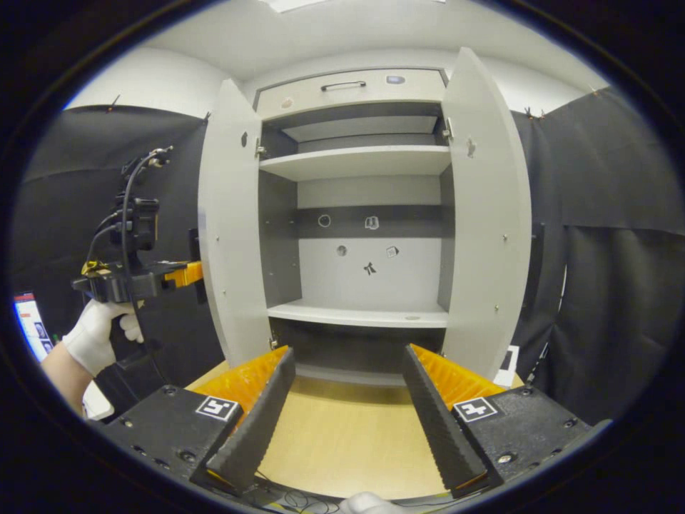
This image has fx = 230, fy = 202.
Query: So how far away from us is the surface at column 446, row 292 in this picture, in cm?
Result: 65.2
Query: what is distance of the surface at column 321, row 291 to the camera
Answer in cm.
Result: 94.2
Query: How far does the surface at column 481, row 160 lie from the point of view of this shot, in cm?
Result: 26.3
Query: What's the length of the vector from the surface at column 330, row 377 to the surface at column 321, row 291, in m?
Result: 0.407
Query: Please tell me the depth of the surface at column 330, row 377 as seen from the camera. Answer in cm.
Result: 64.5
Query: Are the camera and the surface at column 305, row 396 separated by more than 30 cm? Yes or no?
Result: yes
